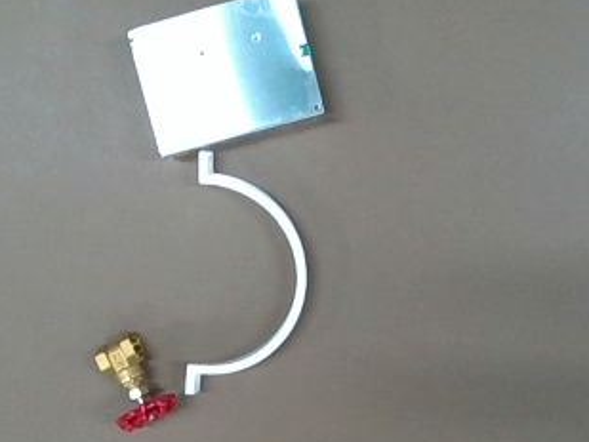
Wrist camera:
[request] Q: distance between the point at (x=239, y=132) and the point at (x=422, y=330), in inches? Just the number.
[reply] 8.6
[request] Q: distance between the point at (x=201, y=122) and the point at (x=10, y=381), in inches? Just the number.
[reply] 11.1
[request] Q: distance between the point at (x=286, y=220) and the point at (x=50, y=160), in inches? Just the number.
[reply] 8.0
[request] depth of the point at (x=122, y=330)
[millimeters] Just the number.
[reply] 615
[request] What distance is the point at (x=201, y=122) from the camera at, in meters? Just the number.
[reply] 0.567
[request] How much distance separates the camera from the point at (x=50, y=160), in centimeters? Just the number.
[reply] 60.8
